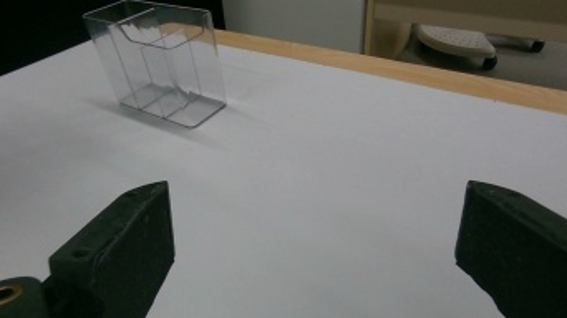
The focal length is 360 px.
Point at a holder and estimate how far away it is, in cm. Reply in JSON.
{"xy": [156, 62], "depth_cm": 33.4}
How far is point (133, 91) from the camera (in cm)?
38.9
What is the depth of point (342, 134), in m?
0.34
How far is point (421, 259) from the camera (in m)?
0.23
